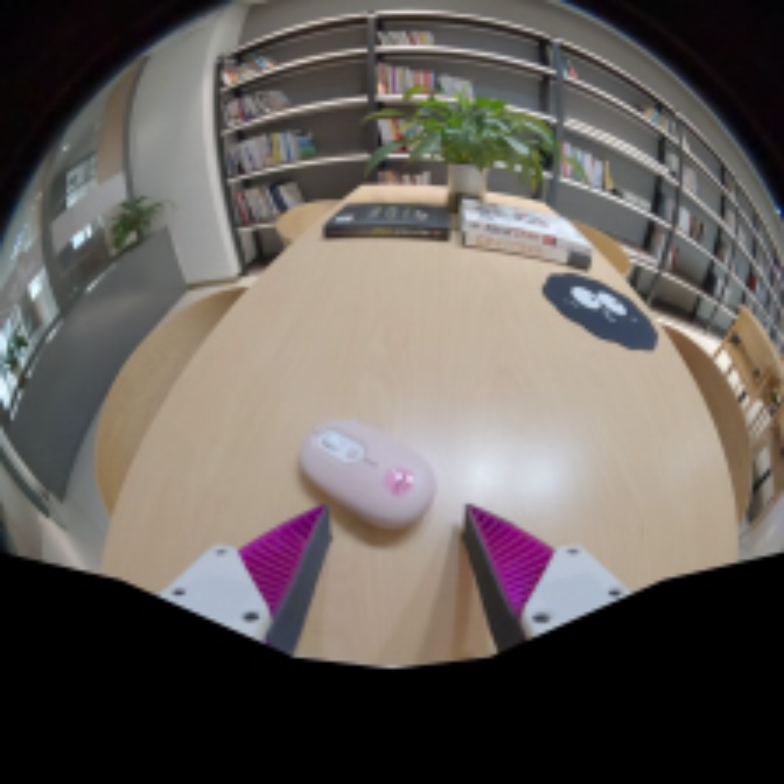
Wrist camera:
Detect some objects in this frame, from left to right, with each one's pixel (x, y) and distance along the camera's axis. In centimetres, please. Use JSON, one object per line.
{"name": "white book", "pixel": [288, 190], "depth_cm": 175.6}
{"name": "wooden chair", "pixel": [292, 225], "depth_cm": 79.1}
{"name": "black book", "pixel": [358, 218], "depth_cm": 54.3}
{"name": "pink computer mouse", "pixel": [372, 474], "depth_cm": 18.9}
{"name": "white book", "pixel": [526, 232], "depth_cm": 46.7}
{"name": "black mouse pad", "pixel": [607, 313], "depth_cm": 37.9}
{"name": "wooden chair", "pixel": [607, 246], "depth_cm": 73.0}

